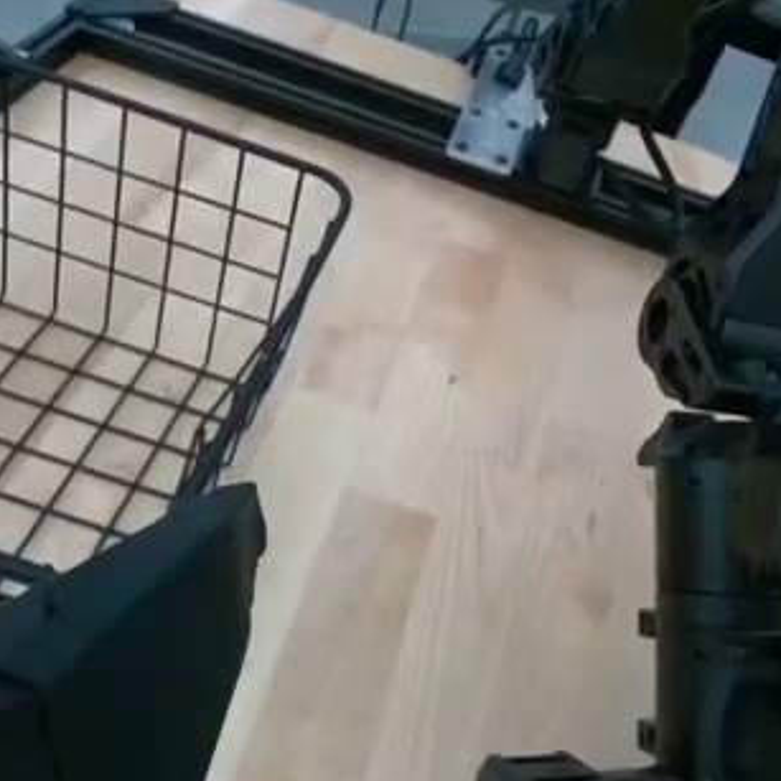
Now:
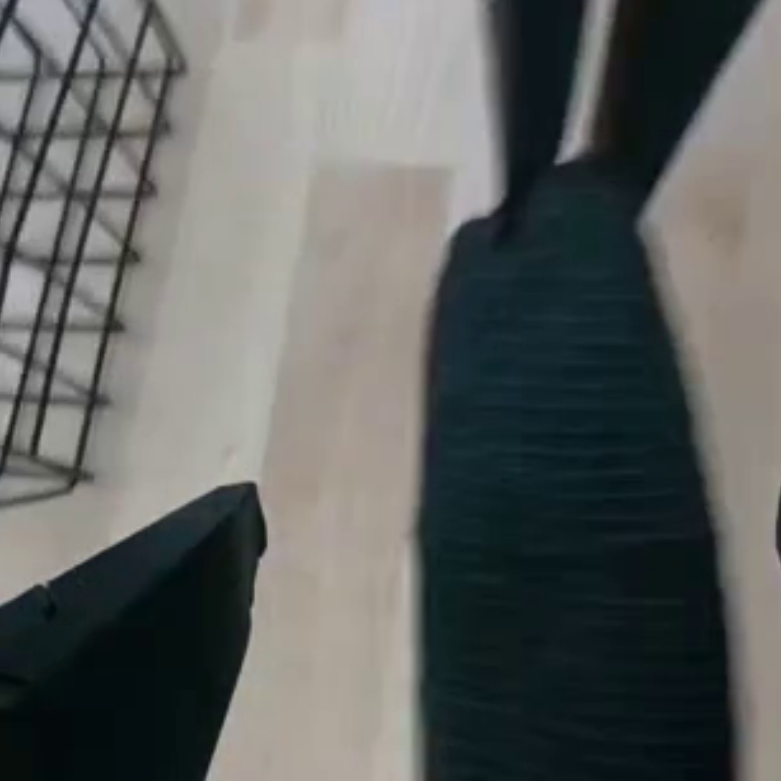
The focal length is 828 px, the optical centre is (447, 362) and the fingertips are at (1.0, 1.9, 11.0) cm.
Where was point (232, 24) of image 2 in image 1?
[302, 377]
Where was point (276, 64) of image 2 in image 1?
[327, 413]
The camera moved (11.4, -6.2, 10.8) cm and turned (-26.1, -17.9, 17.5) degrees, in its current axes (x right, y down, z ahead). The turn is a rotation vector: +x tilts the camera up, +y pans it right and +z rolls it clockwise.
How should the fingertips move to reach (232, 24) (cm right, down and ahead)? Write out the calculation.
In image 1: (302, 377)
Lens distortion: small
Corrected for the turn = (302, 377) rotated by (26.1, 17.9, -17.5) degrees = (512, -14)
Shift in x = 512 - 232 = 280 px
Pixels from centre = 512 - 447 = 65 px
Depth = (focal length * move right - pixels from centre * move ahead) / shift = (828 * 11.4 - 65 * 10.8) / 280 = (9439.2 - 702) / 280 = 8737.2 / 280 = 31.2 cm
Right of the camera ≈ -8.1 cm
Down from the camera ≈ -12.9 cm
From the fingertips = (right, down, depth) - fingertips = (-8.1, -12.9, 31.2) - (1.0, 1.9, 11.0) = (-9.1, -14.8, 20.2) cm
Between the fingers? no
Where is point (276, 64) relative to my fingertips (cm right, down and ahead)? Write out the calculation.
In image 1: (327, 413)
Lens distortion: small
Corrected for the turn = (327, 413) rotated by (26.1, 17.9, -17.5) degrees = (550, 16)
Shift in x = 550 - 276 = 274 px
Pixels from centre = 550 - 447 = 103 px
Depth = (focal length * move right - pixels from centre * move ahead) / shift = (828 * 11.4 - 103 * 10.8) / 274 = (9439.2 - 1112.4) / 274 = 8326.8 / 274 = 30.4 cm
Right of the camera = (x - centre x) * depth / focal length = (276 - 447) * 30.4 / 828 = -6.3 cm
Down from the camera = (y - centre y) * depth / focal length = (64 - 362) * 30.4 / 828 = -10.9 cm
From the fingertips = (right, down, depth) - fingertips = (-6.3, -10.9, 30.4) - (1.0, 1.9, 11.0) = (-7.3, -12.8, 19.4) cm
Between the fingers? no
